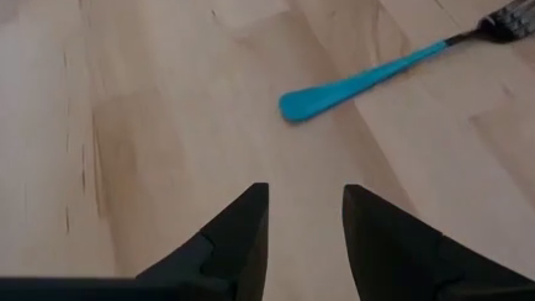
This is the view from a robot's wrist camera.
How far is the handle from the end of the gripper fingers, in cm? Format: JSON
=> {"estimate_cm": 11.0}
How far should I advance the hand so its fingertips are level with the fork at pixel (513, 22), in cm? Format: JSON
=> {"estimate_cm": 13.2}
In the image from the wrist camera, what shift lines the gripper up on the fork, in cm? Format: JSON Count right and up as positive.
=> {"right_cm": 12.1, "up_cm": 4.0}
